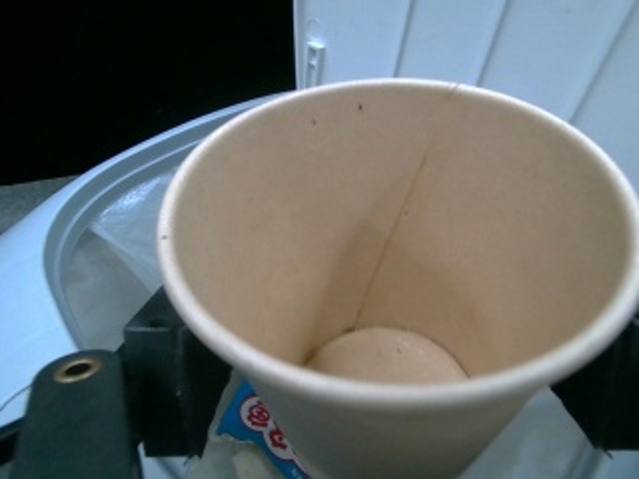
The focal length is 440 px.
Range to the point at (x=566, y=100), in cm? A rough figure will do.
approx. 13 centimeters
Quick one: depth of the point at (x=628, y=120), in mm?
approx. 116 millimeters
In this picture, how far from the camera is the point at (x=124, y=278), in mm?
approx. 173 millimeters
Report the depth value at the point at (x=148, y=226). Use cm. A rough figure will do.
approx. 18 centimeters
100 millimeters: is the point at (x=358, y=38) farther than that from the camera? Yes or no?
yes
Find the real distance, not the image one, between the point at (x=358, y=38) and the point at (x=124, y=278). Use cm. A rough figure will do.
approx. 13 centimeters
